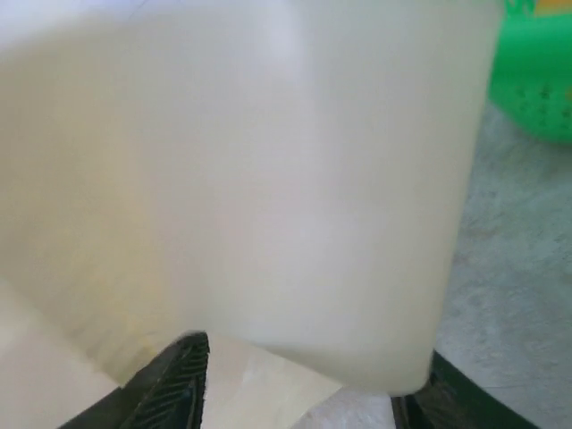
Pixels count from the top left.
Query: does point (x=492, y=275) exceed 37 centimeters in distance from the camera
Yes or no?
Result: No
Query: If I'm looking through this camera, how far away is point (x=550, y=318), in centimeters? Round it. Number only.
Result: 13
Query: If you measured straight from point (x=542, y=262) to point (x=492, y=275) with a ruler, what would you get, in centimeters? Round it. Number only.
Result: 2
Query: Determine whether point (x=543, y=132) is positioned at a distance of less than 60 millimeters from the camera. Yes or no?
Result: No
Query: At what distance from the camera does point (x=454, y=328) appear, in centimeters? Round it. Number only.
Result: 15
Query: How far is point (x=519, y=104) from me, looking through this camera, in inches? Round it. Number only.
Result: 5
